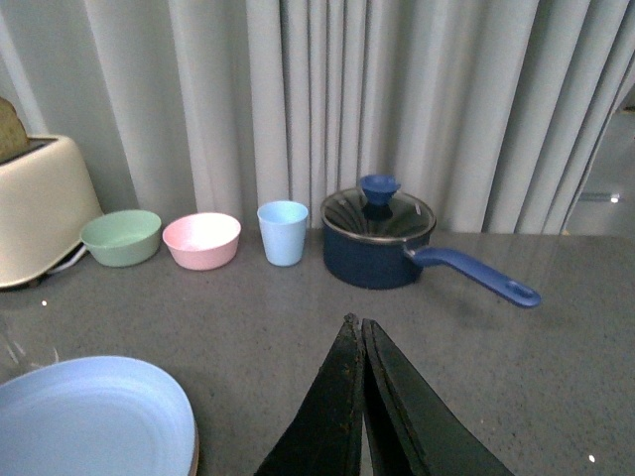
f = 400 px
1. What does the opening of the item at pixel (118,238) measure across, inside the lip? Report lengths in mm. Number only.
119
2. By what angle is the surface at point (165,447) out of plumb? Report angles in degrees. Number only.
68
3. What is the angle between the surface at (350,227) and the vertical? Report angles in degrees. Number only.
88
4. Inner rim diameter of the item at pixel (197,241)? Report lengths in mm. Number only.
116
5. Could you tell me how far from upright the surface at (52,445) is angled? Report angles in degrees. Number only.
87
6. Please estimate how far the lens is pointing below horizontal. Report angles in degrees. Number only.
30
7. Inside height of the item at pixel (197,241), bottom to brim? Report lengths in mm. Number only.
37
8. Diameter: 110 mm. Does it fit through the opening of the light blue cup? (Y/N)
N
